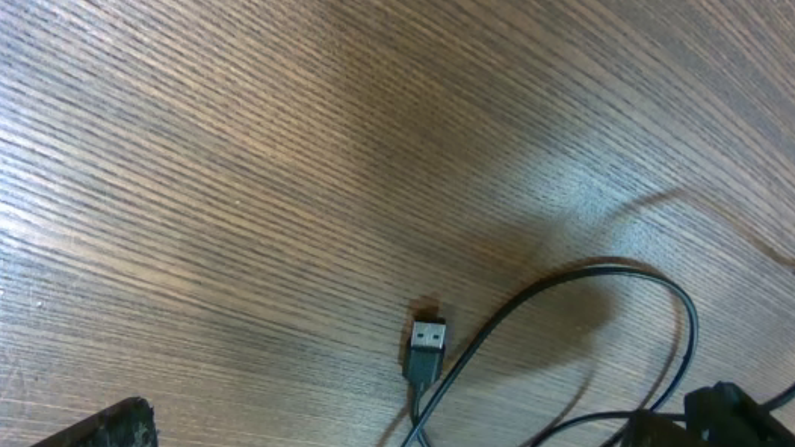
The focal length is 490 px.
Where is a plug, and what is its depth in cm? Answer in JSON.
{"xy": [426, 343], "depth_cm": 19.4}
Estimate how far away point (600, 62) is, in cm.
15.3
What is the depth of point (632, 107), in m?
0.164
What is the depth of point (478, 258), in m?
0.181
